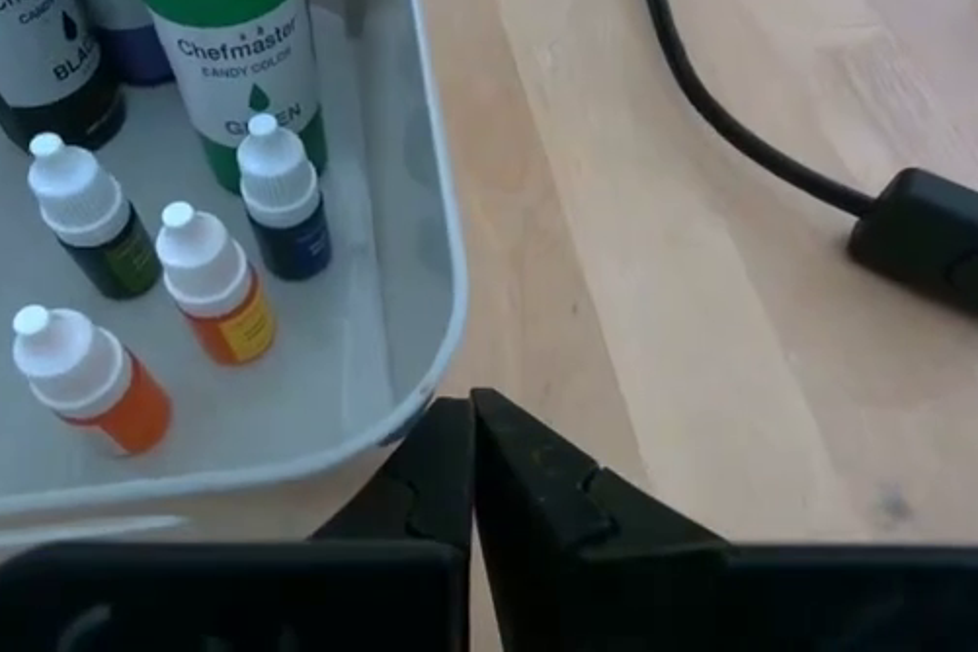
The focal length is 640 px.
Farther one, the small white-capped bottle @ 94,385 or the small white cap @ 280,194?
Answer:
Farther: the small white cap
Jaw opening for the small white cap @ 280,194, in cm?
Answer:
roughly 1.6 cm
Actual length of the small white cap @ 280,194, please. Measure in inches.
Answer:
It's 1.0 in long.
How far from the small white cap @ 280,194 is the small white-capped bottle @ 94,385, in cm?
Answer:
That's roughly 5.7 cm.
